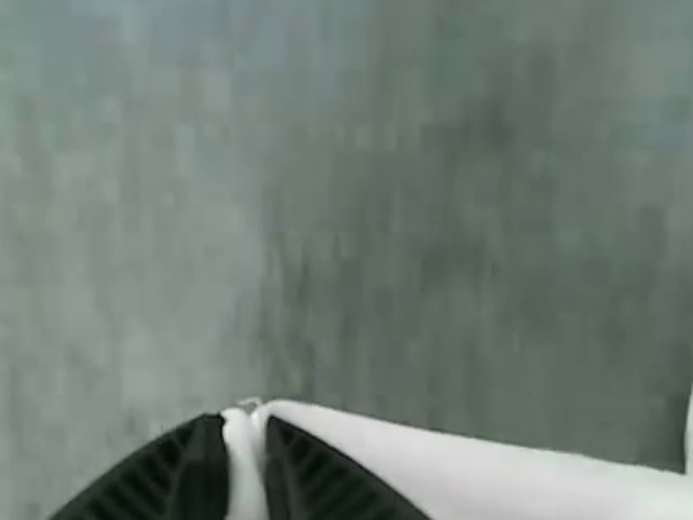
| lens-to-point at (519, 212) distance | 0.25 metres |
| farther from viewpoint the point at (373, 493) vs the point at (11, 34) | the point at (11, 34) |
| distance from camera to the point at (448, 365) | 0.24 metres |
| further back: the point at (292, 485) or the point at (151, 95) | the point at (151, 95) |
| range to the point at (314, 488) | 0.11 metres |
